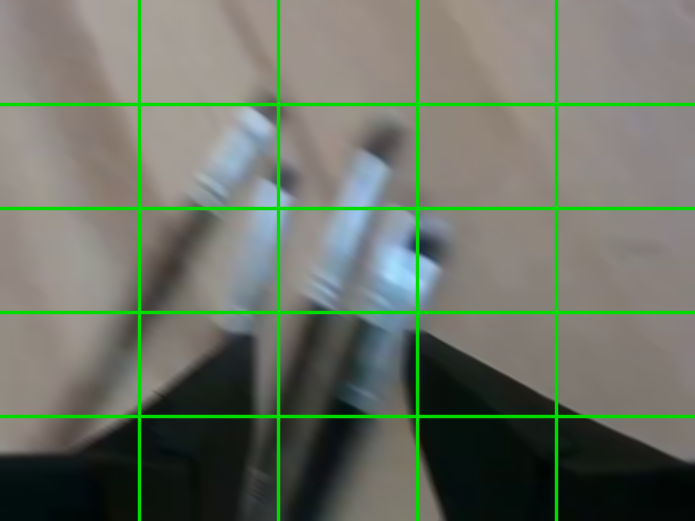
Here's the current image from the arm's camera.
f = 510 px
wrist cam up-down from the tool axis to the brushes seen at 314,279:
0.006 metres up
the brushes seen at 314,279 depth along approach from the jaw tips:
0.026 metres
